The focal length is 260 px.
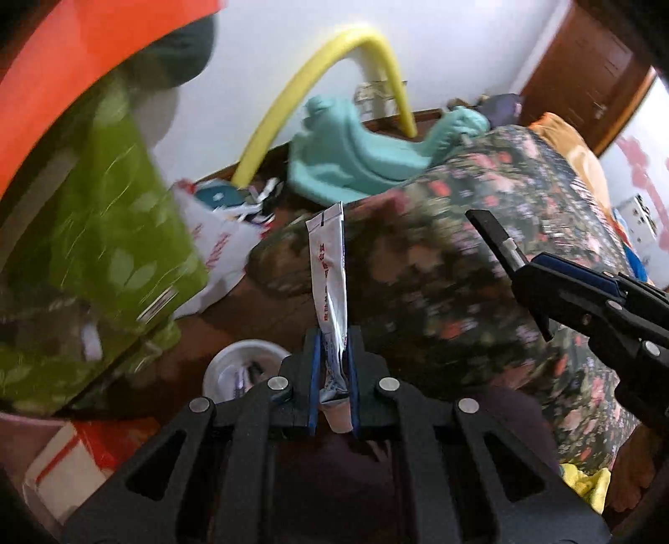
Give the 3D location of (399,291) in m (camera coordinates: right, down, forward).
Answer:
(0.076, 0.026, 0.293)

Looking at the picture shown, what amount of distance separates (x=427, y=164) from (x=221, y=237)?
2.044 ft

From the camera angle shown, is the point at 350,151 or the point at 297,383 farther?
the point at 350,151

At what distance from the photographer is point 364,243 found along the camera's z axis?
302 millimetres

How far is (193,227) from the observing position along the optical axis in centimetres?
47.3

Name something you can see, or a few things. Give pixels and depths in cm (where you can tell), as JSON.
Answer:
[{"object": "white round bin", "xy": [241, 368], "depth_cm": 54.2}, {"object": "red-white box", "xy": [70, 457]}, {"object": "green leaf-print bag", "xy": [104, 234]}, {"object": "white squeezed tube", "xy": [328, 267], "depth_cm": 12.1}, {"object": "white plastic bag", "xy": [217, 246], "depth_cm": 51.8}, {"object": "yellow hoop", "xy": [317, 66]}]

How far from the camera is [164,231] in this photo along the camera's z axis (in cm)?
20.5

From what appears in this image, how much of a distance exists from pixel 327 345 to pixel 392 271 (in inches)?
7.48

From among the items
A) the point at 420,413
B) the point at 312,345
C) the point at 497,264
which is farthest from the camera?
the point at 497,264

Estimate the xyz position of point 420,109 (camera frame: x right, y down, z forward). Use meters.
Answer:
(0.478, -0.899, 1.179)

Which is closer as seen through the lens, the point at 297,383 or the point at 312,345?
the point at 297,383

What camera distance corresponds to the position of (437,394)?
1.070 ft

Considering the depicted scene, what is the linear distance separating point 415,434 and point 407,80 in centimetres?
127.9

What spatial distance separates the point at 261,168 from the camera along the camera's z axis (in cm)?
81.0

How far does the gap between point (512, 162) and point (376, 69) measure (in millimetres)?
695

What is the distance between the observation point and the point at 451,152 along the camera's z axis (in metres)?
0.655

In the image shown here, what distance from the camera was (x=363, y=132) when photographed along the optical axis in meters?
0.649

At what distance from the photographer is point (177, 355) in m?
0.544
